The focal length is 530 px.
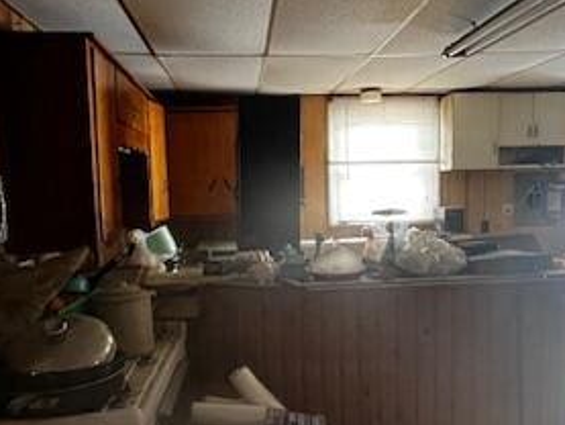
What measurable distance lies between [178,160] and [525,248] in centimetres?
289

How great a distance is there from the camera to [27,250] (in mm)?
2028

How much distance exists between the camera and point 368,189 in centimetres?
499

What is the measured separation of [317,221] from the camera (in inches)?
194

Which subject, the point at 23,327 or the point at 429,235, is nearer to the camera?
the point at 23,327

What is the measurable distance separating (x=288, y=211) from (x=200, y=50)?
62.9 inches

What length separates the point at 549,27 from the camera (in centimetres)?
292

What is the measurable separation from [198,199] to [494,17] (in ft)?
9.02

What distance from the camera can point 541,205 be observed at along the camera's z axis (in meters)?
4.88

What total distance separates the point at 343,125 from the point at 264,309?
295cm

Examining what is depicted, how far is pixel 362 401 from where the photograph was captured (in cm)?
233

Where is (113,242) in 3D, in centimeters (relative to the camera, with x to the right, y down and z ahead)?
(-75, 14, 236)

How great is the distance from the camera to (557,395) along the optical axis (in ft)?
7.79

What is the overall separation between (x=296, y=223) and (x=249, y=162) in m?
0.63

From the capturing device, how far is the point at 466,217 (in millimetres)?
4938

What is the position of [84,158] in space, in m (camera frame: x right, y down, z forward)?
(-0.75, -0.20, 2.04)

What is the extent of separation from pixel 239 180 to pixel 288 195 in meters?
0.42

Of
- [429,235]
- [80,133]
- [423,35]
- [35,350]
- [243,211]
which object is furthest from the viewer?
[243,211]

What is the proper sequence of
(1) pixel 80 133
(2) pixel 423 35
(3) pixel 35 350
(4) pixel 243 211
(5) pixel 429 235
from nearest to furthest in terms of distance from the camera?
(3) pixel 35 350 < (1) pixel 80 133 < (5) pixel 429 235 < (2) pixel 423 35 < (4) pixel 243 211

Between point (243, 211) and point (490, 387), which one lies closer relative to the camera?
point (490, 387)

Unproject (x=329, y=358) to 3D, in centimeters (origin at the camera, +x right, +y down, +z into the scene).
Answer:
(21, 66, 232)

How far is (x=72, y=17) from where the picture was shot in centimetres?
250
